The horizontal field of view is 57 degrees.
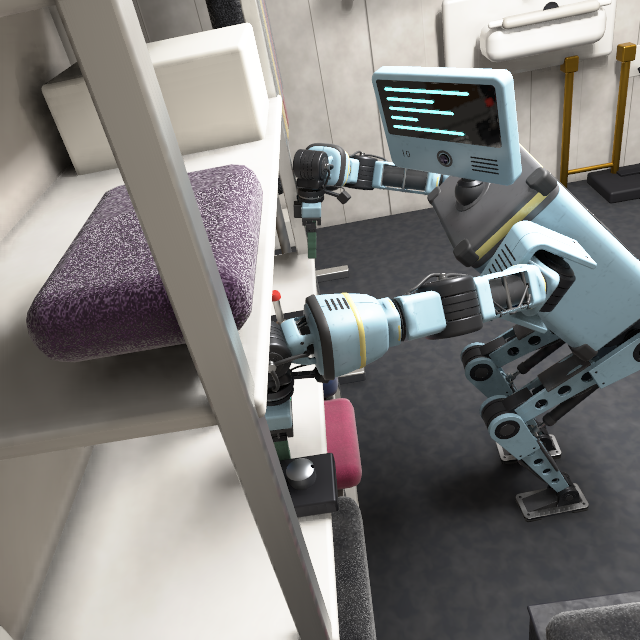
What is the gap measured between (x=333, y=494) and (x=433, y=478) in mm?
1178

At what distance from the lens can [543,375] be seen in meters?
1.54

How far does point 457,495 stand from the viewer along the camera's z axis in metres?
1.91

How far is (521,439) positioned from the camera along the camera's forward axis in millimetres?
1583

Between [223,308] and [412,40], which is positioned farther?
[412,40]

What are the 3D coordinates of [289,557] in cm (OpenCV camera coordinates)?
(-3.2, 25.0, 62.6)

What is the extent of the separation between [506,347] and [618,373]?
0.32 metres

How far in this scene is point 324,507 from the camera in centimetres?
88.8

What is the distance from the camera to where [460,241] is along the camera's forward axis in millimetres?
1284

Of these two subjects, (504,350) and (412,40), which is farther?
(412,40)

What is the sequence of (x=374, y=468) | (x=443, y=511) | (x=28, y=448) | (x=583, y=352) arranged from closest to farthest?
(x=28, y=448)
(x=583, y=352)
(x=443, y=511)
(x=374, y=468)

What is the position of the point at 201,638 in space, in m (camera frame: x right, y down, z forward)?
(-0.155, 0.415, 0.776)

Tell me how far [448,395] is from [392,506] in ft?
1.80

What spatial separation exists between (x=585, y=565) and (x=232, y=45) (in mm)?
1584

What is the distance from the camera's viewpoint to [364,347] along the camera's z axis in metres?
0.87

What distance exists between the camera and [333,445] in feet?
4.07

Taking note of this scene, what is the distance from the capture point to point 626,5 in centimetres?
305.0

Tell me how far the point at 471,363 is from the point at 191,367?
1301 mm

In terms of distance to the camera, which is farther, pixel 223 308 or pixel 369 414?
pixel 369 414

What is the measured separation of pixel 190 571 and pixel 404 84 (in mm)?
964

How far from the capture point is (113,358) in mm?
605

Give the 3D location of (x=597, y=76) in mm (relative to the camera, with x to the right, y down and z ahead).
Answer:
(1513, -1328, 3243)

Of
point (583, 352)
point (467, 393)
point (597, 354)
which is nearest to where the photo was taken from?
point (583, 352)
